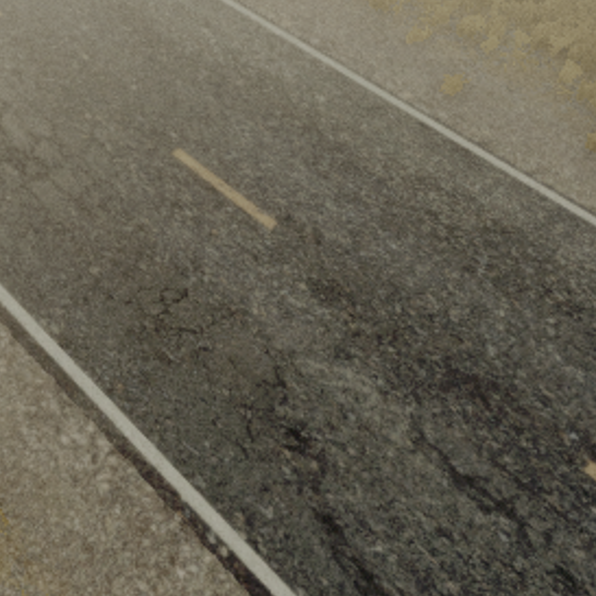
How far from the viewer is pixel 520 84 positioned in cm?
1320

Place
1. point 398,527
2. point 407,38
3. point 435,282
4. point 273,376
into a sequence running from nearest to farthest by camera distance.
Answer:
point 398,527, point 273,376, point 435,282, point 407,38

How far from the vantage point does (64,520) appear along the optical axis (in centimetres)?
899

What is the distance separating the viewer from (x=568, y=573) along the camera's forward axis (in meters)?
9.06

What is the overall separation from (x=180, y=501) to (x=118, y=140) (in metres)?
5.89

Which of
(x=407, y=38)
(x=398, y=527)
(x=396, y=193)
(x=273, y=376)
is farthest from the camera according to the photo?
(x=407, y=38)

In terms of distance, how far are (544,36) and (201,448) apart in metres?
10.2

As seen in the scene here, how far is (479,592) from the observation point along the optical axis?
8.90m

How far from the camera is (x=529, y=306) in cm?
1066

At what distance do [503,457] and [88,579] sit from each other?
17.3 feet

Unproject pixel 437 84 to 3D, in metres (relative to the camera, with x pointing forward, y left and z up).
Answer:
(13.05, -2.59, 4.10)

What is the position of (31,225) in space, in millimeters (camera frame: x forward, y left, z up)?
(10627, 4239, 1165)

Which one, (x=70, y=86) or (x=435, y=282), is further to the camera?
(x=70, y=86)

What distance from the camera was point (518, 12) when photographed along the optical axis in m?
14.2

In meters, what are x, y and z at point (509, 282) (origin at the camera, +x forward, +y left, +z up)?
(10.83, -3.05, 0.33)

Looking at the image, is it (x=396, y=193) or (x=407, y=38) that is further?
(x=407, y=38)

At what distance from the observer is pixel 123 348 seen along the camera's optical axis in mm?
9865

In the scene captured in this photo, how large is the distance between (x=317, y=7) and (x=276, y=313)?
7.26 meters

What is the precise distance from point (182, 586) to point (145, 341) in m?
3.04

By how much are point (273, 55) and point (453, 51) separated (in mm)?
3549

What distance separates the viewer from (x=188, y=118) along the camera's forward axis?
466 inches

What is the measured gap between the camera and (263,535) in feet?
29.5
